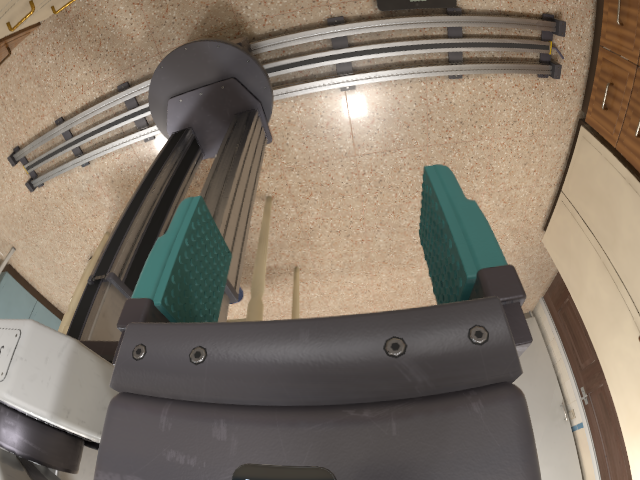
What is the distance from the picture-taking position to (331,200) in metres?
1.569

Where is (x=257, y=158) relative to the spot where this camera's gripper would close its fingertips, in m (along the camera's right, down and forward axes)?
(-0.178, -0.224, 0.757)

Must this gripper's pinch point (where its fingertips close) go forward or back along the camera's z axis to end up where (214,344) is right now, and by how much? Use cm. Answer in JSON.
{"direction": "back", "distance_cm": 6.4}

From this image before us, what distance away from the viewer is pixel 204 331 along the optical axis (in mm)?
70

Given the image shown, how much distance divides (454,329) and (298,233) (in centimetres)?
167.7

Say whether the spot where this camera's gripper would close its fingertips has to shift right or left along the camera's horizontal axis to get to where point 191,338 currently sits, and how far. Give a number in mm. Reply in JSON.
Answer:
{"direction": "left", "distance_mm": 29}

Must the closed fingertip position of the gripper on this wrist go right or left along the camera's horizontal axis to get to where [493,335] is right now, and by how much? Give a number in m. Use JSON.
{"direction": "right", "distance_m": 0.038}

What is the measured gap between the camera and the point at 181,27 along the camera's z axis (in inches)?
36.36

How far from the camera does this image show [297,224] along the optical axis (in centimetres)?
168.2

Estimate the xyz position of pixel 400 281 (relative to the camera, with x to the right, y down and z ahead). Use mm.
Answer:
(540, 278, 2087)

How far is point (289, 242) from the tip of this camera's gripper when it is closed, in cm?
165.8

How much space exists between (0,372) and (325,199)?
1464 mm

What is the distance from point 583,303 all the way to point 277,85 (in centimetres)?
185.0

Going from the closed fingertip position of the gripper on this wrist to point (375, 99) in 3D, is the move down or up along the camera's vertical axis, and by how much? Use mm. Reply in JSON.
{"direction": "up", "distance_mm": 554}

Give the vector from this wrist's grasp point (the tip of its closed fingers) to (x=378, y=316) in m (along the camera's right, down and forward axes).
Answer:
(0.014, 0.027, -0.065)

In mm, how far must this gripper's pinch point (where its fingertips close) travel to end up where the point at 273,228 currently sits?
1587

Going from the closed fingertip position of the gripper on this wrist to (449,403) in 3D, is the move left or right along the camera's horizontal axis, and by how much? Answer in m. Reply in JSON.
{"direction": "right", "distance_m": 0.025}

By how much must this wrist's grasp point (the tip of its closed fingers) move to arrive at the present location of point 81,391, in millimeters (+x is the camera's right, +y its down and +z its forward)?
(-232, 159, 96)

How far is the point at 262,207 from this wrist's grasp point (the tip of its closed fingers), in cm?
149.4

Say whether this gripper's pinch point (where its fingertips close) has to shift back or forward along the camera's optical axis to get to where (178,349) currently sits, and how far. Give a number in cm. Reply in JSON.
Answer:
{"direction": "back", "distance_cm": 6.4}
